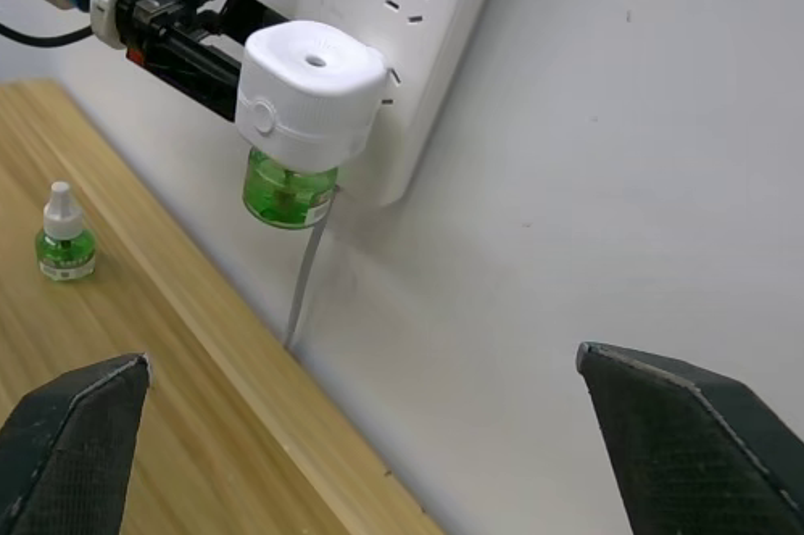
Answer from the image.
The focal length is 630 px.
If the robot exchanged the positions of the paler translucent green bottle at (65, 245) and the ribbed white cap at (311, 81), would the ribbed white cap at (311, 81) appear on the right or left of the paler translucent green bottle at (65, 245)? Left
Which way would a fan aimed from the paler translucent green bottle at (65, 245) at the ribbed white cap at (311, 81) push the air, right or left as seen by the camera? Right
To focus on the paler translucent green bottle at (65, 245) instead of the ribbed white cap at (311, 81), should a photographer set the lens nearer or farther? Farther
